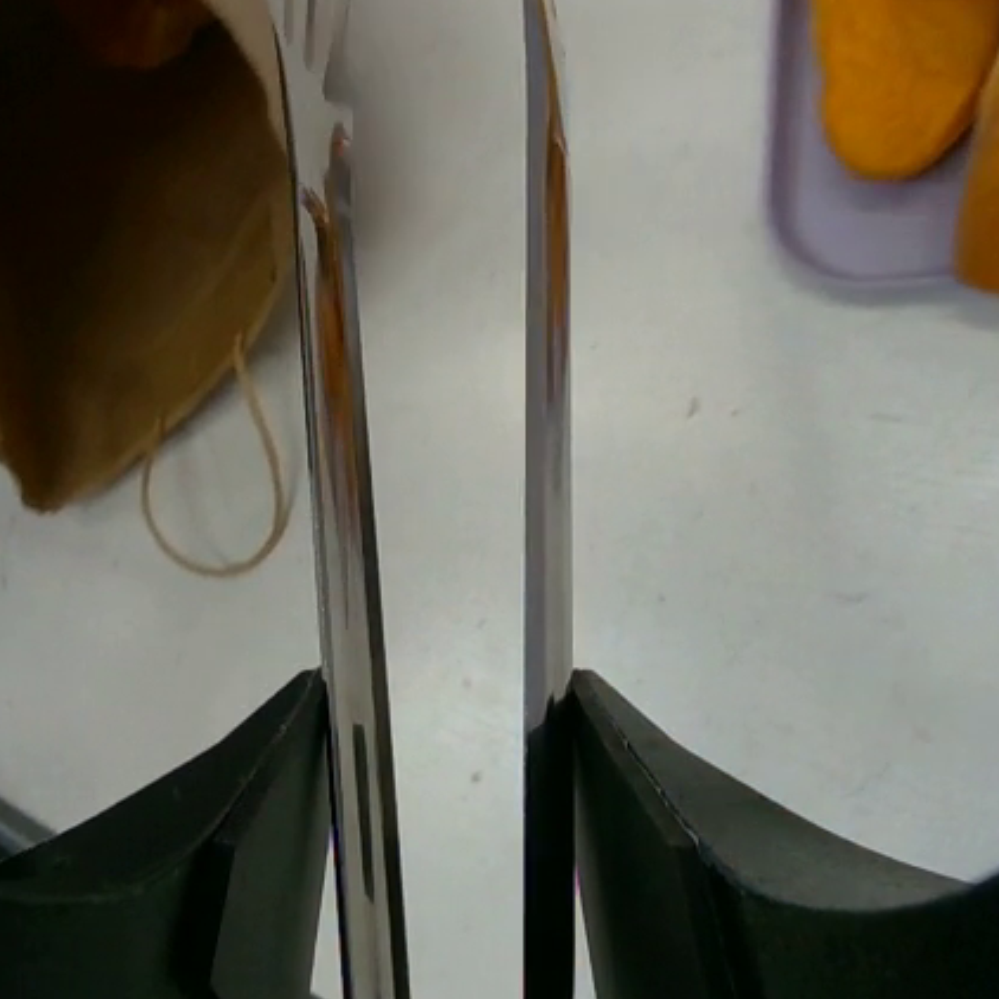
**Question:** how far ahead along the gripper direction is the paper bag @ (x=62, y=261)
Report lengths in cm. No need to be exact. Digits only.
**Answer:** 35

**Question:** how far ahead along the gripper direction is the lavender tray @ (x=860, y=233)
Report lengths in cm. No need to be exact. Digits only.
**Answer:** 18

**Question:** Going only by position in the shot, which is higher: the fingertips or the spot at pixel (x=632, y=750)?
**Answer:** the fingertips

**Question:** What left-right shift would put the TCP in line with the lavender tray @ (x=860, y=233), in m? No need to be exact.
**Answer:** 0.13 right

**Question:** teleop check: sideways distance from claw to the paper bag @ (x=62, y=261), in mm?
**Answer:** 210 left

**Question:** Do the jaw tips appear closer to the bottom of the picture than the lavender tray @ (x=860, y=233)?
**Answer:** yes

